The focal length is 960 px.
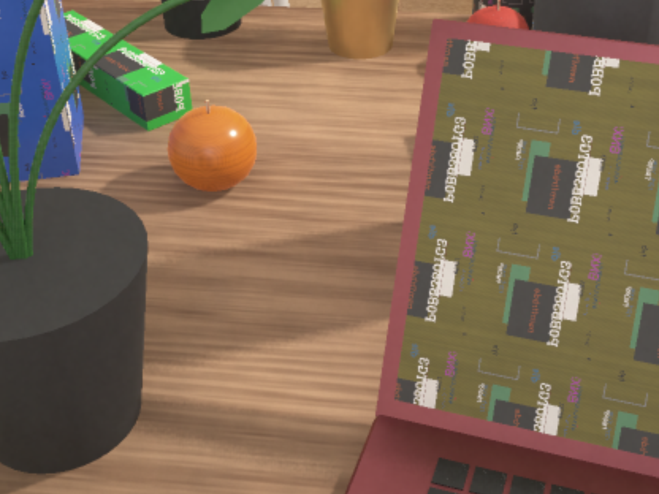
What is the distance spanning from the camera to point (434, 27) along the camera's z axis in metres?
0.482

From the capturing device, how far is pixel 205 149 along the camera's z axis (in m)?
0.670

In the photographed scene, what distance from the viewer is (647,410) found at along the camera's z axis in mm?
474

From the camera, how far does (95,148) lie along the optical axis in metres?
0.764

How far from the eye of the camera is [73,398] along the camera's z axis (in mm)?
471

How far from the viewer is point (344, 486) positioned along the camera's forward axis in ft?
1.623

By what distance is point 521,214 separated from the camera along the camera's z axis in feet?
1.575

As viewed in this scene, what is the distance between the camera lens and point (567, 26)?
0.530m
